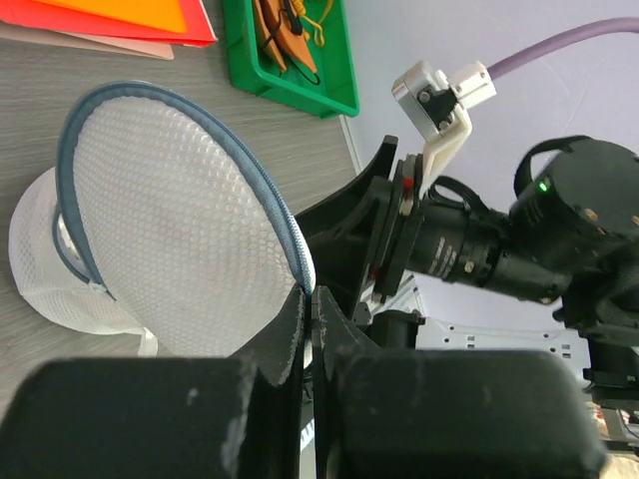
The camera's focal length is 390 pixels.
Which is nearer to us in this shot, the spot at pixel [3, 100] or the spot at pixel [500, 459]?
1) the spot at pixel [500, 459]
2) the spot at pixel [3, 100]
Answer: 1
Depth check: is the spot at pixel [163, 195] in front of the spot at pixel [99, 350] from the camera's point of view?
1) No
2) Yes
Answer: 2
Is the camera closer to the spot at pixel [208, 171] than to the spot at pixel [325, 93]?
1) No
2) Yes
Answer: 2
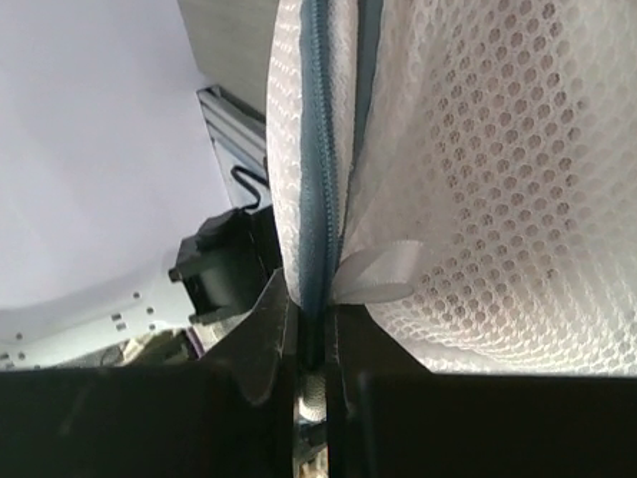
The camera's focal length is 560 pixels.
Which is nearer to us in this shot, the spot at pixel [507, 185] or the spot at pixel [202, 276]?
1) the spot at pixel [202, 276]
2) the spot at pixel [507, 185]
Answer: 2
Depth check: is the spot at pixel [523, 355] in front of the spot at pixel [12, 145] from the camera's point of view?
1) No
2) Yes
Answer: 2
Is the camera closer to the spot at pixel [19, 279] than to the spot at pixel [203, 269]?
1) Yes
2) No
Answer: 2
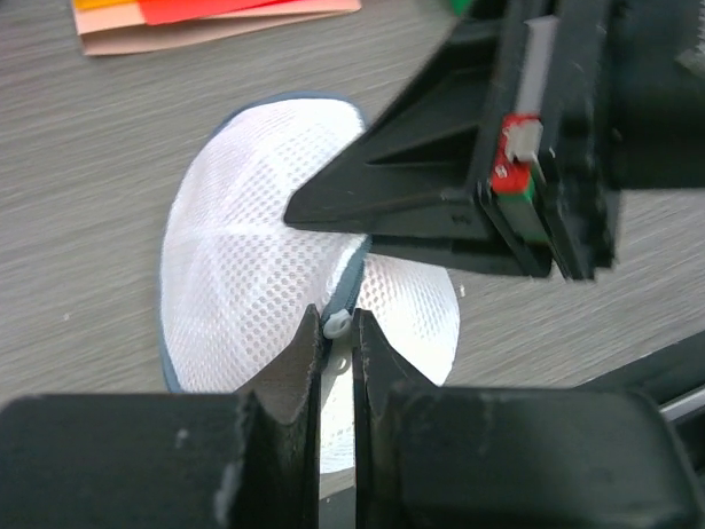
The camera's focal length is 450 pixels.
Which is nearer to us in this shot, the spot at pixel [595, 100] or the spot at pixel [134, 69]?
1) the spot at pixel [595, 100]
2) the spot at pixel [134, 69]
Answer: 1
Depth check: is the spot at pixel [161, 213] in front of the spot at pixel [506, 152] from the camera's point of view?
1) No
2) Yes
Answer: 1
